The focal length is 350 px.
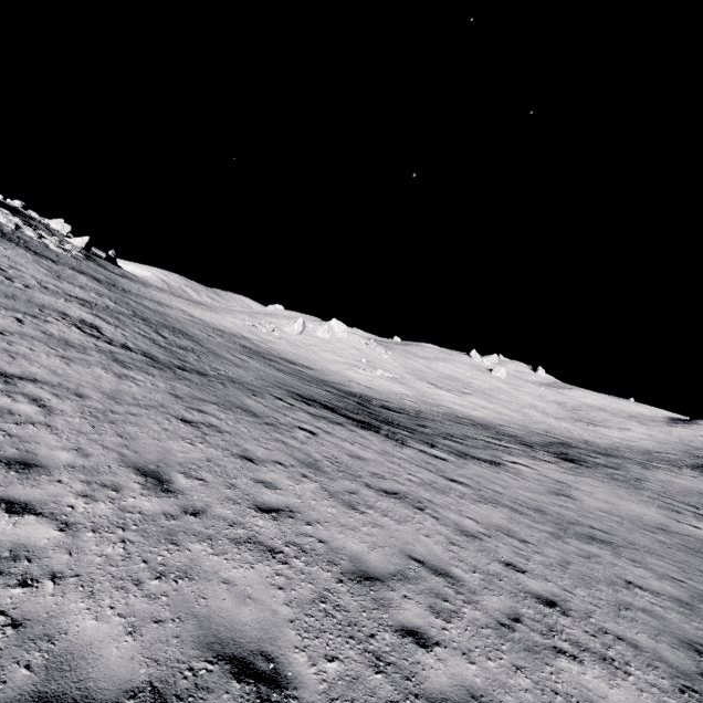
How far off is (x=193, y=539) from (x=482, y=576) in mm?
5600

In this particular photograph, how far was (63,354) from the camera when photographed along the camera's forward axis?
1115 centimetres

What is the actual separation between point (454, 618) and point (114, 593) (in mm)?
4883

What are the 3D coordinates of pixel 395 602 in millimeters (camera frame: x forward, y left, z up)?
(5508, -681, -3940)

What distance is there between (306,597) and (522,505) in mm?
10517

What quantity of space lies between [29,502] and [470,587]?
733 centimetres

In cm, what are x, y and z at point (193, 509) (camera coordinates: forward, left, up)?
(609, 272, -273)

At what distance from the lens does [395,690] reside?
407 centimetres

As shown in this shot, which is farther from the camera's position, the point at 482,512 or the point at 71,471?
the point at 482,512

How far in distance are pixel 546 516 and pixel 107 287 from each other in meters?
34.8

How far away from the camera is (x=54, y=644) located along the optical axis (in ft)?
11.1

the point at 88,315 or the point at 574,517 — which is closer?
the point at 574,517

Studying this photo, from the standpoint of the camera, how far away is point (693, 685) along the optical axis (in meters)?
5.91

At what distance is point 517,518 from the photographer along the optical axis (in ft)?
36.7

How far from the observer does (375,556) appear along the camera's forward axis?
257 inches

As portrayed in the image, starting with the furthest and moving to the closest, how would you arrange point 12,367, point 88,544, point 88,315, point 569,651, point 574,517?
point 88,315 → point 574,517 → point 12,367 → point 569,651 → point 88,544

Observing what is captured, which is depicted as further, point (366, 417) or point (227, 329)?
point (227, 329)

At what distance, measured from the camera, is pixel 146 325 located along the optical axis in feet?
68.9

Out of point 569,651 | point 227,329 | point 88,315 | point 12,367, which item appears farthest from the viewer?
point 227,329

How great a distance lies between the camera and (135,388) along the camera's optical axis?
1059 cm

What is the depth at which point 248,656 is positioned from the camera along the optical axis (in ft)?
12.8

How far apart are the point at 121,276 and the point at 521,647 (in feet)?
165

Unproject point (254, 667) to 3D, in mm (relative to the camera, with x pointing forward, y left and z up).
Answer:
(3803, 1046, -3416)
